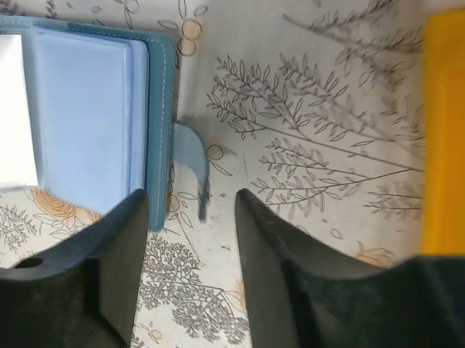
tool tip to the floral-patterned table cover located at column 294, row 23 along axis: 2.1 inches
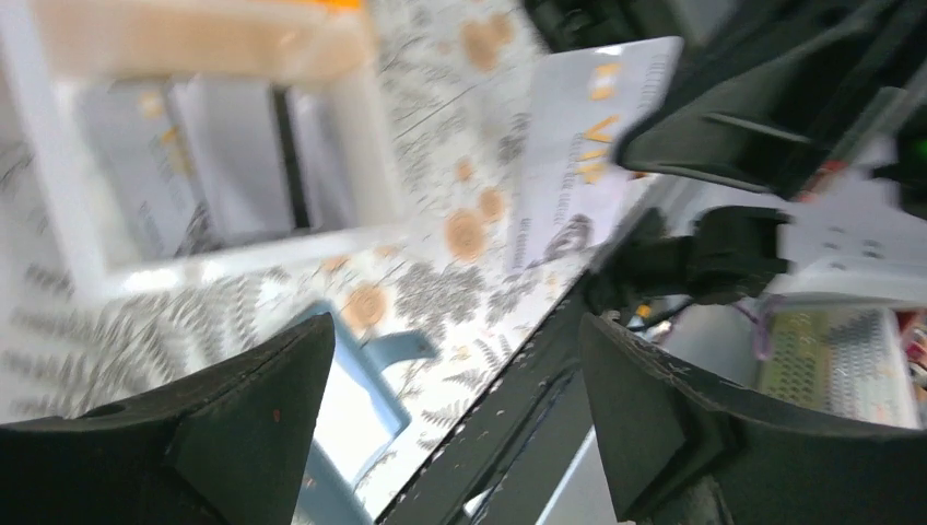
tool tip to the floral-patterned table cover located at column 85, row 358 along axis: 1.0 inches
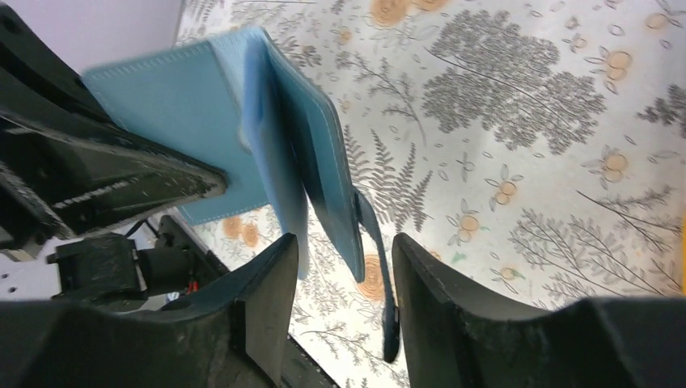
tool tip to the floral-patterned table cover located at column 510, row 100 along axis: 4.8 inches
